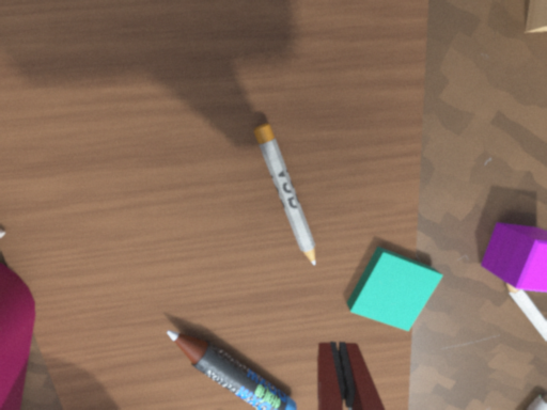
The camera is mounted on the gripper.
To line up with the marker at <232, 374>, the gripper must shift left.
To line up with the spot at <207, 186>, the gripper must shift left.
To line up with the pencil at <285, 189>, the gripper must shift left.
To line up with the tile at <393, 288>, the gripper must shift right.
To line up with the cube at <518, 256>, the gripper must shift right.
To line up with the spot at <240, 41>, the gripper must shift left.
